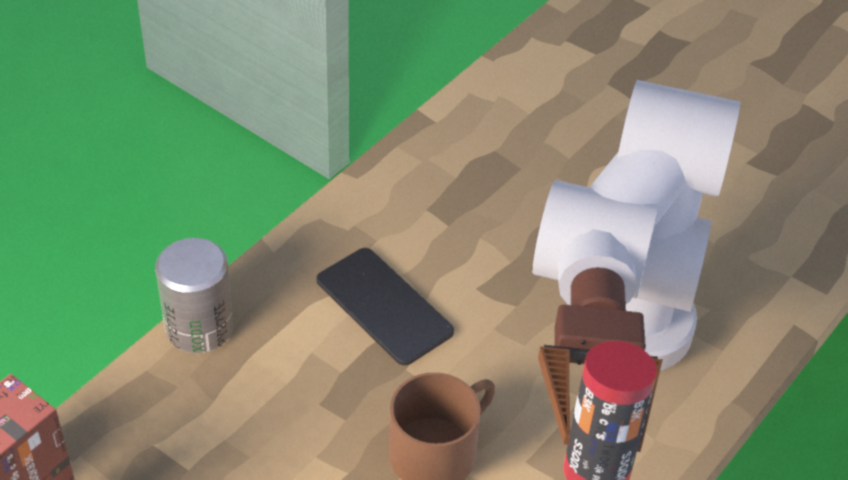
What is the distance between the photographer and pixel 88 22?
3.024 metres

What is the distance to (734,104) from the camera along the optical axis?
4.755ft

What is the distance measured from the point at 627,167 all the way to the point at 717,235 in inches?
12.40

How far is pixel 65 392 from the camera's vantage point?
94.40 inches

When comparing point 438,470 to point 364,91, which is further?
point 364,91

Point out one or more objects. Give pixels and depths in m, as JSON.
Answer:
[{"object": "can", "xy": [195, 295], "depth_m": 1.495}, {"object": "phone", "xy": [385, 306], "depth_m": 1.612}]

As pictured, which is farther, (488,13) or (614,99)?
(488,13)

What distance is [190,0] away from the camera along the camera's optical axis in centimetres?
268.7

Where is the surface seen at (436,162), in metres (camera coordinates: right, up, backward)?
(0.015, 0.094, -1.776)

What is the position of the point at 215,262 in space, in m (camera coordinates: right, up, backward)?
(-0.215, -0.023, -1.512)

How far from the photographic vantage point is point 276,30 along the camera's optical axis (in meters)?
2.567

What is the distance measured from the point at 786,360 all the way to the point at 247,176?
138.3 cm

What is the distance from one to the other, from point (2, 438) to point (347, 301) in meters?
0.484

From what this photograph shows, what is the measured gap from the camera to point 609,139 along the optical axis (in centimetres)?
181.3

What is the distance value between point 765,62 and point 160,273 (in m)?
0.873

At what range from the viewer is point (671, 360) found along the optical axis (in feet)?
5.135

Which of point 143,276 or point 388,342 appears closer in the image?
point 388,342

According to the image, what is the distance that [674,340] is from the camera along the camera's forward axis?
1.559 meters
